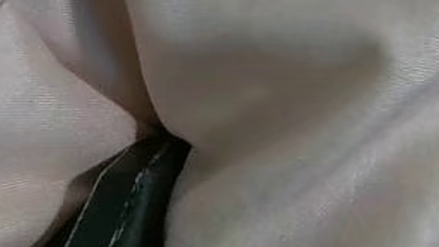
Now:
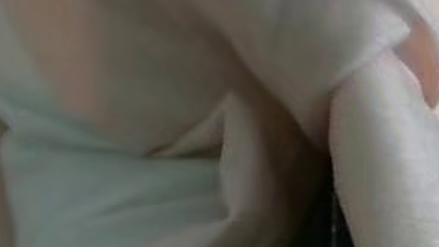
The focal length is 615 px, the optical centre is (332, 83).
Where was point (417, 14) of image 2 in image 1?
moved
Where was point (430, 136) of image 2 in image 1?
moved
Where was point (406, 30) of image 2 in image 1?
moved
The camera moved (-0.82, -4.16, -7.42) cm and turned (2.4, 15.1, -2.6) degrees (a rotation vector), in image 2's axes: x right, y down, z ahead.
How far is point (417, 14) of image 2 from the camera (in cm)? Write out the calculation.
Same point in image 1: it moved, so can't triangulate
Depth ≈ 8.4 cm
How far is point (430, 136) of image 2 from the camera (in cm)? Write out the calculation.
Same point in image 1: it moved, so can't triangulate
Depth ≈ 7.5 cm
